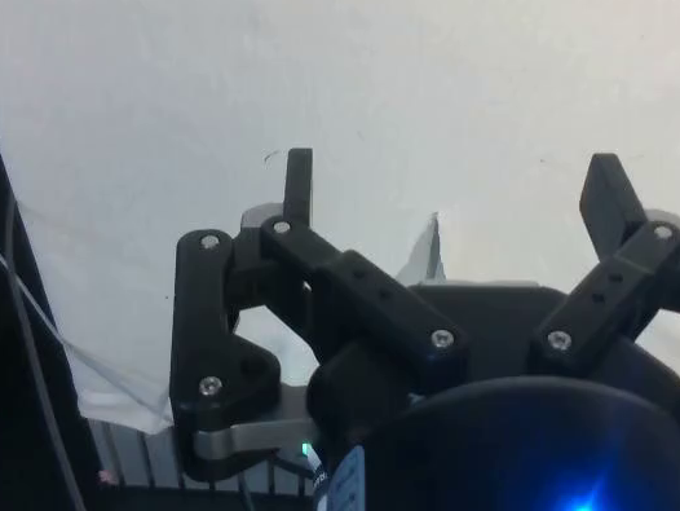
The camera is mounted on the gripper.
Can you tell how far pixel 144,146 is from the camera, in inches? approx. 26.4 inches
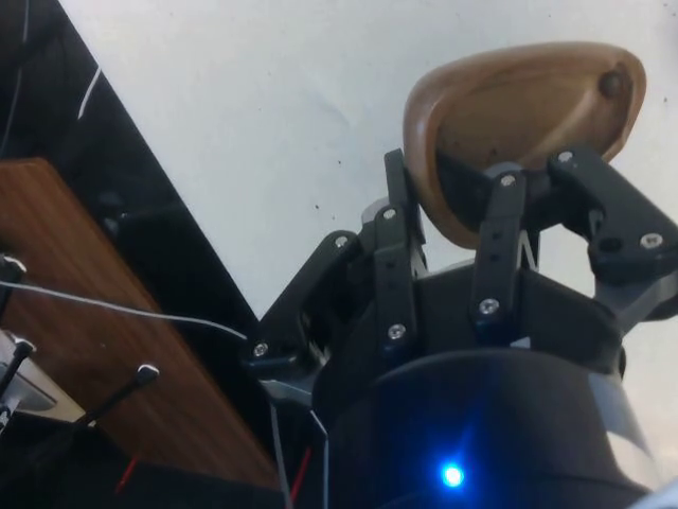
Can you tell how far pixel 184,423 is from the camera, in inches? approx. 46.3 inches
